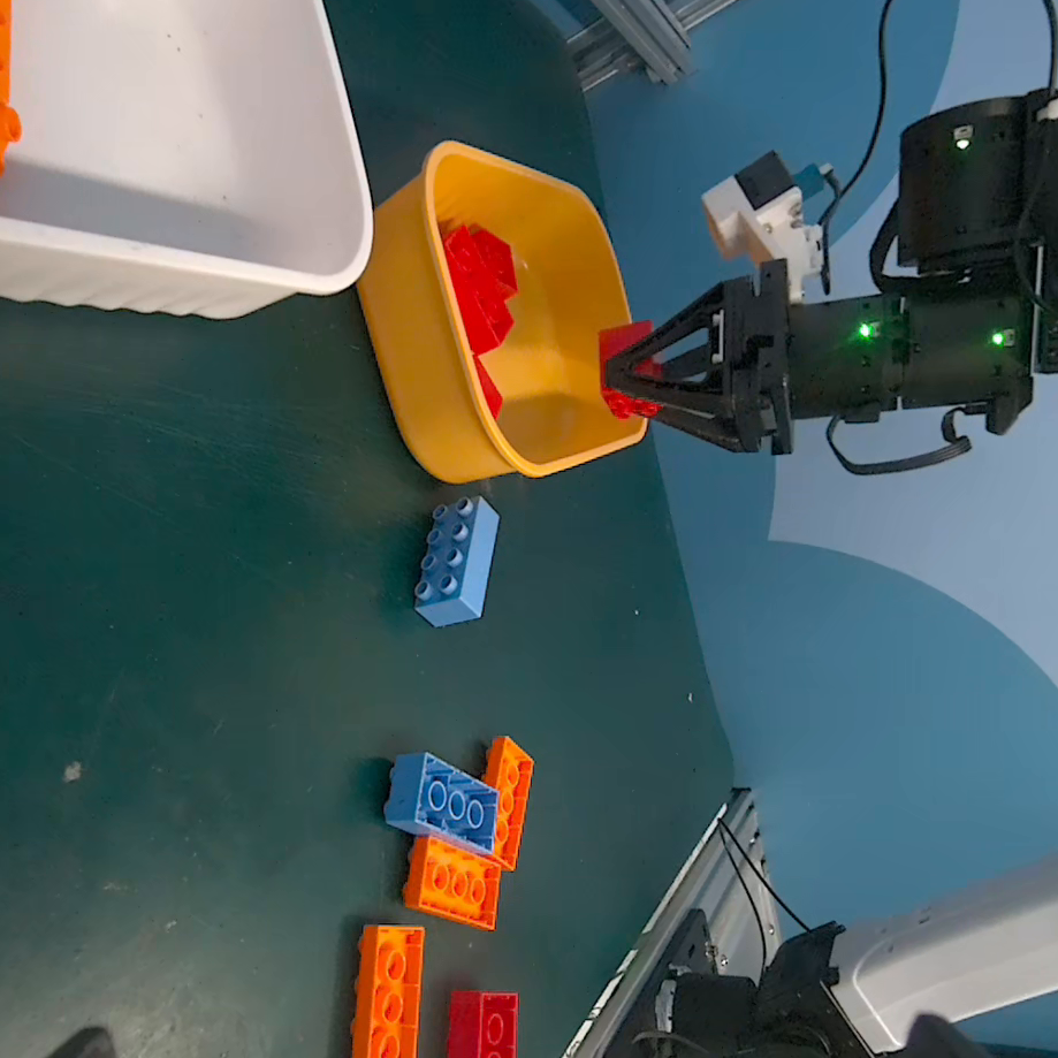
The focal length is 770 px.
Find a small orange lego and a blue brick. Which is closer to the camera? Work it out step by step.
Small orange lego: at (390, 972), depth ≈ 34.7 cm
Blue brick: at (459, 545), depth ≈ 41.0 cm
Depths: 34.7 < 41.0
Answer: small orange lego
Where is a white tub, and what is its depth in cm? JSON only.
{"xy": [183, 195], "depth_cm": 31.9}
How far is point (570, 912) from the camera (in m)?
0.49
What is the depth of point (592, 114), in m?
0.78
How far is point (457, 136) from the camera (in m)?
0.52
